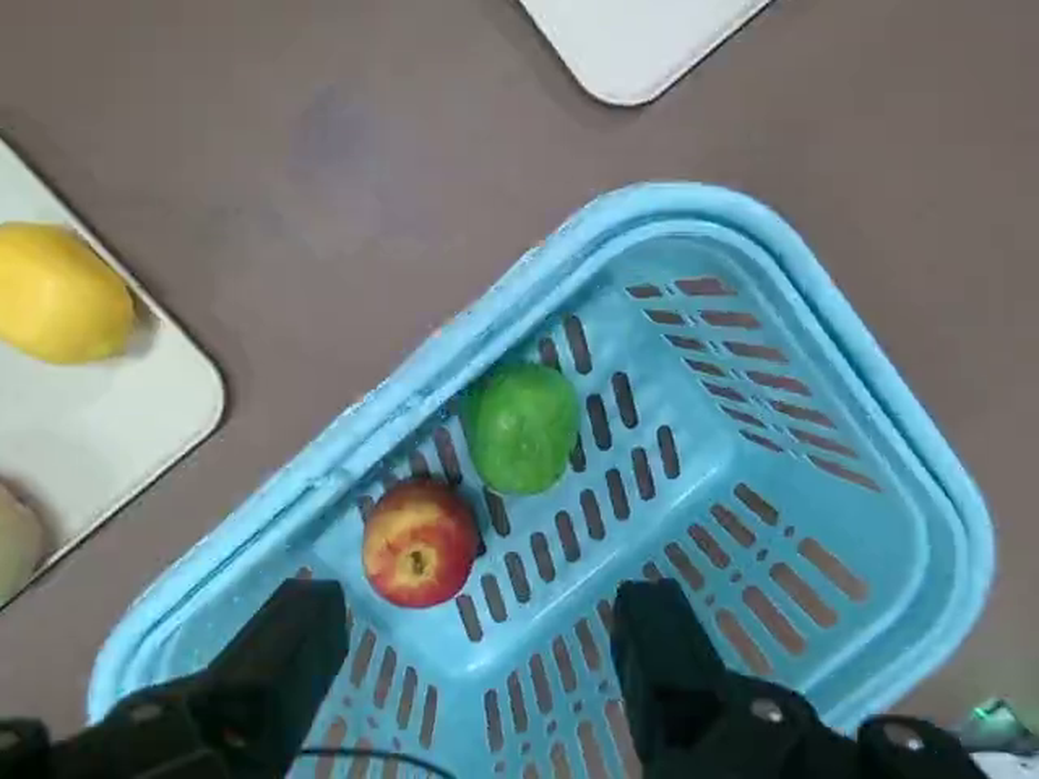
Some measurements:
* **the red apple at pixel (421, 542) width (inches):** 2.6
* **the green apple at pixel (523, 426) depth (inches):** 13.1
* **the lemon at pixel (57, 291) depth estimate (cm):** 31.1
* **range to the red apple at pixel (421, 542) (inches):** 13.8
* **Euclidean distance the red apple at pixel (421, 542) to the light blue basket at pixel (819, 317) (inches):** 9.2
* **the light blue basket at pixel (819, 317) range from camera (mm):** 226
